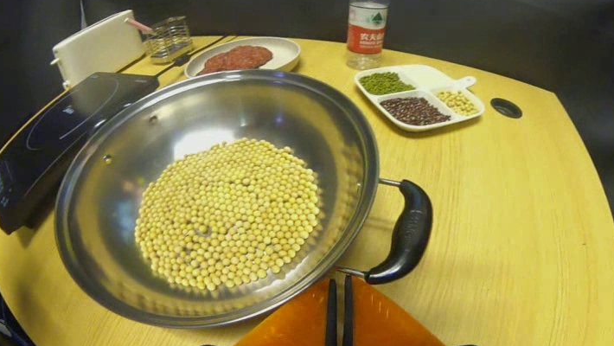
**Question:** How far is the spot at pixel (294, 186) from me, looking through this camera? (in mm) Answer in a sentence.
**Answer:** The distance from the camera to the spot at pixel (294, 186) is 237 millimetres.

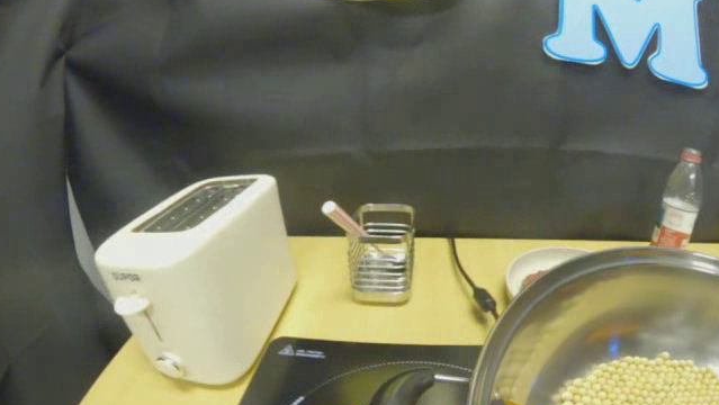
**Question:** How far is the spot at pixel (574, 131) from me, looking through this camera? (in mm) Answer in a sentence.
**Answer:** The distance from the camera to the spot at pixel (574, 131) is 531 millimetres.

